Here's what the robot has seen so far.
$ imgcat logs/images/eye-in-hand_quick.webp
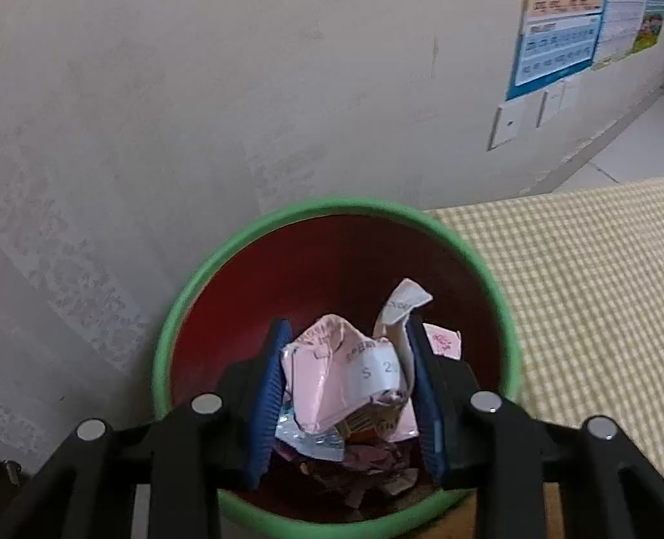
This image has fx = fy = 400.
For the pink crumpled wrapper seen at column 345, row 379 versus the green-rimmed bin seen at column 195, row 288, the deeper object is the green-rimmed bin.
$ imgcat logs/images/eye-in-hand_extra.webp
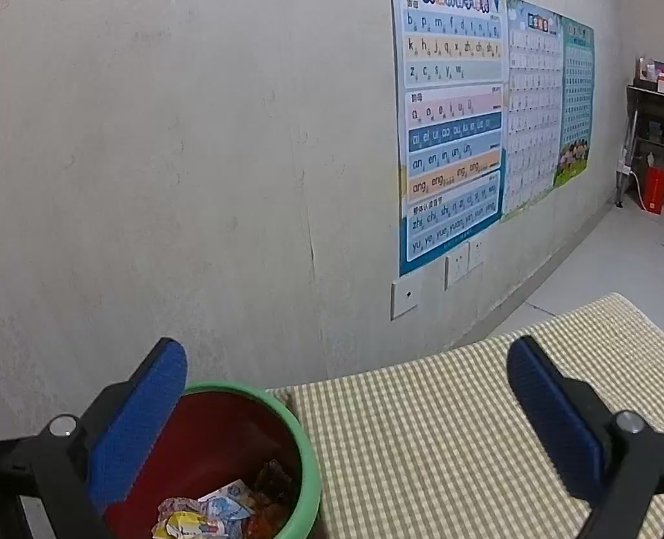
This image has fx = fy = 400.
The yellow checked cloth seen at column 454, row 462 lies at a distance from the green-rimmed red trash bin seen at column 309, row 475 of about 149 mm.
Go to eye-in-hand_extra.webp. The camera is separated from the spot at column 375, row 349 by 834 mm.
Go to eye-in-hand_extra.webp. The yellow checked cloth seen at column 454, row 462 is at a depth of 364 mm.
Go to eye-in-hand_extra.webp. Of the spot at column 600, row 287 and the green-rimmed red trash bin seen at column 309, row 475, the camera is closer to the green-rimmed red trash bin seen at column 309, row 475.
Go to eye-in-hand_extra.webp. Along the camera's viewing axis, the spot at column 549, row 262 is 1379 mm out.
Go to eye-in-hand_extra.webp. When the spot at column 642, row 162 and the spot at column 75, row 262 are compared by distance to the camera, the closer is the spot at column 75, row 262.
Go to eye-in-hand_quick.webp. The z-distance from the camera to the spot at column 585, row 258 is 308 mm.
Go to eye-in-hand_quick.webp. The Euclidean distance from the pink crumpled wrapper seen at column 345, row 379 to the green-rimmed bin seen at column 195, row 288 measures 219 mm.
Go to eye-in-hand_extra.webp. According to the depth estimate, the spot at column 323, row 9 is 466 mm from the camera.
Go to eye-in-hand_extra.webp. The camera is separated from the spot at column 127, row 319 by 471 mm.
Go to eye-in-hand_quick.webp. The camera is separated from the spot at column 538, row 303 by 286 mm.
